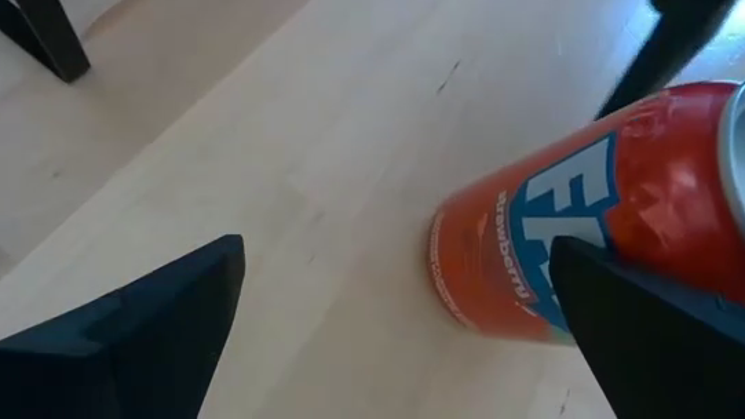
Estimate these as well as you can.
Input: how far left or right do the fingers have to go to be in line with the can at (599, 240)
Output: Maybe 4.5 cm to the right.
